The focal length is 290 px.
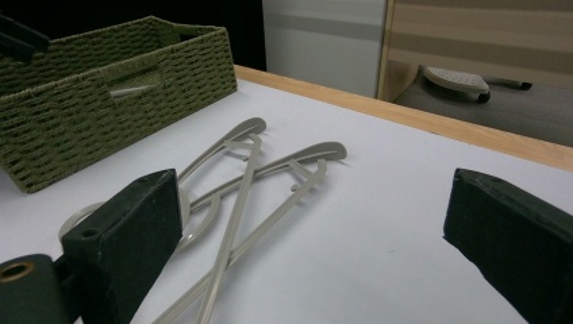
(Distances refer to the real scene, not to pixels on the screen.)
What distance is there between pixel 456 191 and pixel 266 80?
0.60 meters

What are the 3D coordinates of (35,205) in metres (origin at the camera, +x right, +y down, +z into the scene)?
(-0.312, 0.055, 0.364)

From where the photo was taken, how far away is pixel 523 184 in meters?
0.33

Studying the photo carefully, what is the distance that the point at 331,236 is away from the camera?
293mm

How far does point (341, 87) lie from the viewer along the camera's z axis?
164.5 centimetres

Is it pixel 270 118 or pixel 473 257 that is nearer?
pixel 473 257

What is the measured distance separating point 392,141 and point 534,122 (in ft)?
4.94

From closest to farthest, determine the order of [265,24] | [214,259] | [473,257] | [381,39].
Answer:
1. [473,257]
2. [214,259]
3. [381,39]
4. [265,24]

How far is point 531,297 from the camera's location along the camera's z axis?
2.67 inches

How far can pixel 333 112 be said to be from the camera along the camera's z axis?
49.0cm

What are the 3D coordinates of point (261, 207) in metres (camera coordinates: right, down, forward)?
(-0.028, 0.051, 0.333)

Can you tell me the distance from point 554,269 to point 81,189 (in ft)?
1.50

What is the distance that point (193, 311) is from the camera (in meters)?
0.24

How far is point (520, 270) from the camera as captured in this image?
70 mm

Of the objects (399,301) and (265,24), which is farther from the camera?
(265,24)

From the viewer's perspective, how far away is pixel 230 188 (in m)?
0.35

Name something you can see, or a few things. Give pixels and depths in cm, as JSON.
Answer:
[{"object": "basket", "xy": [102, 101], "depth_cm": 40.7}]

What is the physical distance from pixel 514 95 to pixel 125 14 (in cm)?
199.5
